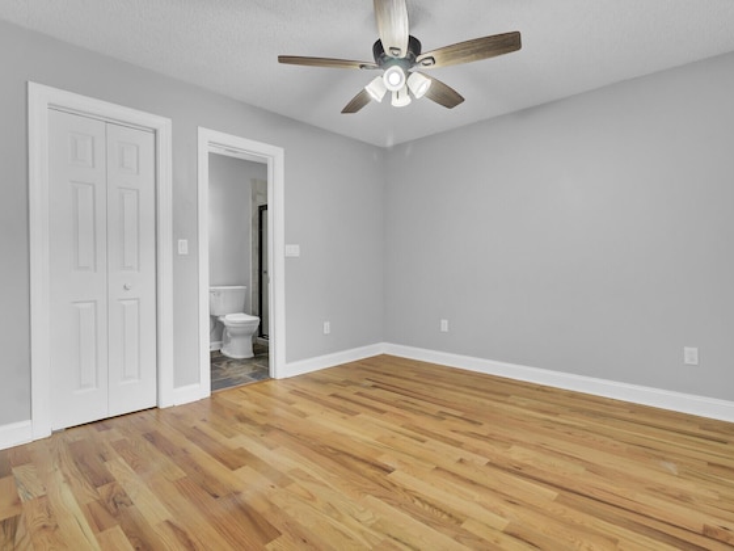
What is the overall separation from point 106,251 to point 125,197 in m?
0.40

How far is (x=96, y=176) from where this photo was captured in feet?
8.86

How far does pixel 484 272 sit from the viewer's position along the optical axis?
388cm

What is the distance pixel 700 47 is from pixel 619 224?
48.8 inches

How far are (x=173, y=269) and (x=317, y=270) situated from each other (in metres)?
1.43

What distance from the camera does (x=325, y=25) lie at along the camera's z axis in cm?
233

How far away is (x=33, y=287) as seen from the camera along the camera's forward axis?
2413 mm

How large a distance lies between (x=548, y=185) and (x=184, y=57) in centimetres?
304

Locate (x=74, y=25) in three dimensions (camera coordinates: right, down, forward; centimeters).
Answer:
(-174, -149, 238)

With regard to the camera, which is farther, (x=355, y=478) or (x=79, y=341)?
(x=79, y=341)

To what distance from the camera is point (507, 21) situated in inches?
88.7

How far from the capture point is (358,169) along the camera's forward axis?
14.7 ft

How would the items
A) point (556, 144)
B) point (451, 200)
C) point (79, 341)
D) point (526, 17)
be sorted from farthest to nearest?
1. point (451, 200)
2. point (556, 144)
3. point (79, 341)
4. point (526, 17)

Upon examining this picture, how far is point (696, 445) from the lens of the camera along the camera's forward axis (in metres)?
2.21

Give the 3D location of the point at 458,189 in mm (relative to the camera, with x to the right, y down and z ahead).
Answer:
(972, -910, 4064)

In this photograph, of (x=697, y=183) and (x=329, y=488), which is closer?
(x=329, y=488)

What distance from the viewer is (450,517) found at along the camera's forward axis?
63.7 inches

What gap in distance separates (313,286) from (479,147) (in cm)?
220

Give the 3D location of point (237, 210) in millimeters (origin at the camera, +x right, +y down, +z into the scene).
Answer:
(-1771, -896, 5424)

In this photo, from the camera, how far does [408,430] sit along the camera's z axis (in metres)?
2.49

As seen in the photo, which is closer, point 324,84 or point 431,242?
point 324,84

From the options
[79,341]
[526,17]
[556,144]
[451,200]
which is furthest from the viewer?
[451,200]

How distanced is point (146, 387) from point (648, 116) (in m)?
4.28
